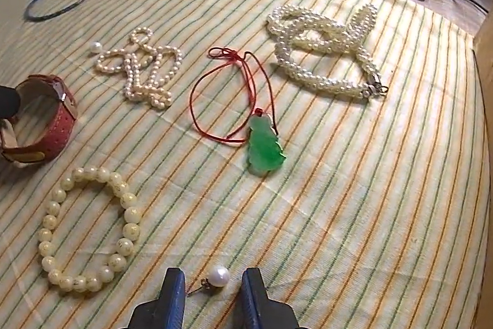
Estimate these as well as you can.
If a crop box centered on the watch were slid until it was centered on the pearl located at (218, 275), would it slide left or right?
right
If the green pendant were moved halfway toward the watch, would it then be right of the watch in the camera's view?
yes
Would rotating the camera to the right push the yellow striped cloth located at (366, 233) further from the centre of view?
no
